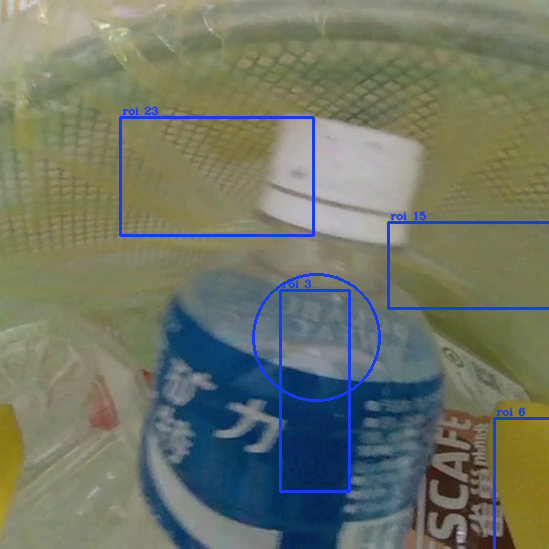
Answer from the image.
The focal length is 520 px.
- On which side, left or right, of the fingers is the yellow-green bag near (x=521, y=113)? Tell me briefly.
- Right, no doubt.
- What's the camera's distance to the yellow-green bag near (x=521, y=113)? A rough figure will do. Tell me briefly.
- Looks like 92 millimeters.
